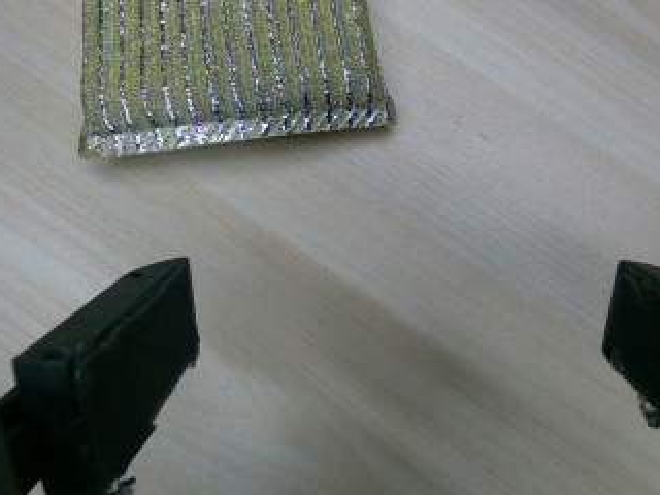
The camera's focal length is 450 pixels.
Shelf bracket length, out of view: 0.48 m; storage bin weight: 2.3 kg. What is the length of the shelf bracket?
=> 0.48 m
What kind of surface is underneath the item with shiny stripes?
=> A light wood-grain surface
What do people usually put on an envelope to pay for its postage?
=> A stamp
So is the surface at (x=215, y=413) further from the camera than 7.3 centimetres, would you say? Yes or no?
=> Yes.
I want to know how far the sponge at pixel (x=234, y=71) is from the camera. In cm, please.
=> About 14.5 centimetres.
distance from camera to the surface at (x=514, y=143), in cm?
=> About 14.6 centimetres.
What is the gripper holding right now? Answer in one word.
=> Nothing
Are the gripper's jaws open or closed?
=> Open
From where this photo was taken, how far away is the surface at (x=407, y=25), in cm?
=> About 15.2 centimetres.
